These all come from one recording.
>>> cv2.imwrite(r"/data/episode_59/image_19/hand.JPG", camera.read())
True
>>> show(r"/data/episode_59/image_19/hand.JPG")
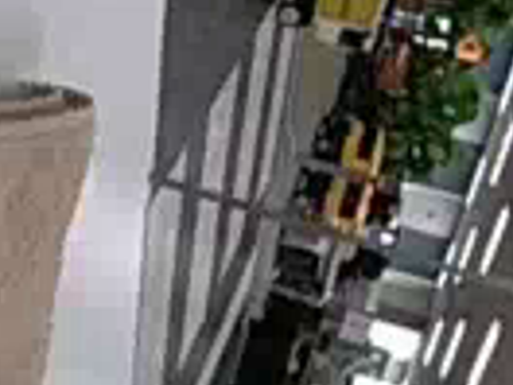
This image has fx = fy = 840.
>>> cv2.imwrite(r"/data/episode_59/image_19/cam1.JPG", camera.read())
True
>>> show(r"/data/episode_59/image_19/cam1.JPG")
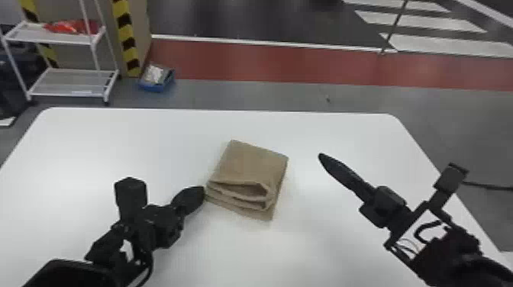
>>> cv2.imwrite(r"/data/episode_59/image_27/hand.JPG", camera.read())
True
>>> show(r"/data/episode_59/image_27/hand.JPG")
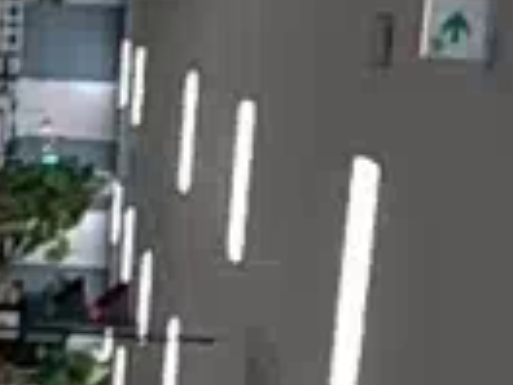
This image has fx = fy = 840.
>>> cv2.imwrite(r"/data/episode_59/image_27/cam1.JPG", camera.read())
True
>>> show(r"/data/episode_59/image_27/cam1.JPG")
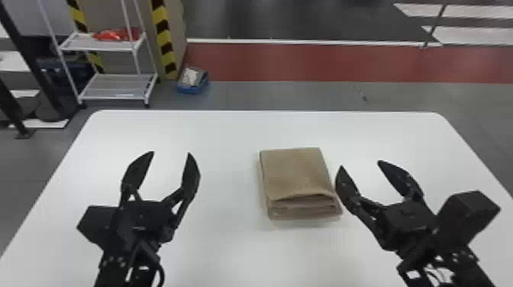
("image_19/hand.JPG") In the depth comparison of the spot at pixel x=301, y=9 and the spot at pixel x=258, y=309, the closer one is the spot at pixel x=301, y=9.
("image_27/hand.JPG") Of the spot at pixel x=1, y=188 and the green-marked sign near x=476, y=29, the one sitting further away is the spot at pixel x=1, y=188.
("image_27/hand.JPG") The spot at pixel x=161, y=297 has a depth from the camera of 10.16 metres.
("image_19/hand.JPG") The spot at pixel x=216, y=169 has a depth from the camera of 5.29 metres.
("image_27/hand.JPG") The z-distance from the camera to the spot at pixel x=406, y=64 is 4.02 metres.
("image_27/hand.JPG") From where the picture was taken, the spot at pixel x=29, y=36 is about 14.18 metres away.
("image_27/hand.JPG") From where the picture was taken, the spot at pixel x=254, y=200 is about 6.53 metres away.
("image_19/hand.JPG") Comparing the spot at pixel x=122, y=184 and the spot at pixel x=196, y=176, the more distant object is the spot at pixel x=196, y=176.
